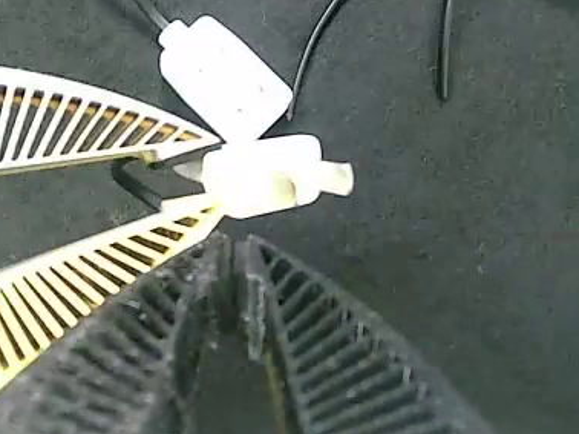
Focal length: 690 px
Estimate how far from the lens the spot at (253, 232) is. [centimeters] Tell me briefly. From the lens, the spot at (253, 232) is about 28.0 cm away.
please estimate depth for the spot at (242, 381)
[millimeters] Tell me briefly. The depth of the spot at (242, 381) is 273 mm.
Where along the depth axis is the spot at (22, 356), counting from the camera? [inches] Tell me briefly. The spot at (22, 356) lies at roughly 5.2 in from the camera.
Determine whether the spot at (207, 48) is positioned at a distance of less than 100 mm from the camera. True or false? False.
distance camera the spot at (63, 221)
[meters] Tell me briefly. The spot at (63, 221) is at a depth of 0.268 m.
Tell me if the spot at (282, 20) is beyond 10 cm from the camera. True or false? True.
